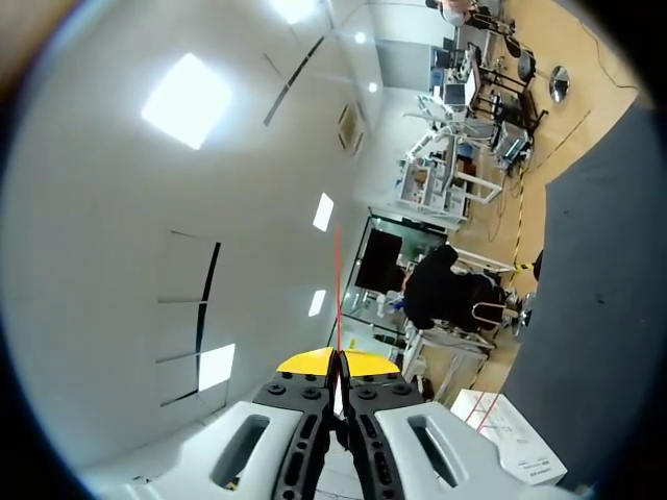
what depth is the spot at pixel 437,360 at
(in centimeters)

303.3 centimeters

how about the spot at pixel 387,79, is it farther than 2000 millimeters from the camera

yes

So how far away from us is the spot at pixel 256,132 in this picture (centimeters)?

181.7 centimeters

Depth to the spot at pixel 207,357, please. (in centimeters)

197.7 centimeters

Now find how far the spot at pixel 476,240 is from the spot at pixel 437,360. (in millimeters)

2039 millimeters

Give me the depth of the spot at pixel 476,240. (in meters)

2.946 meters

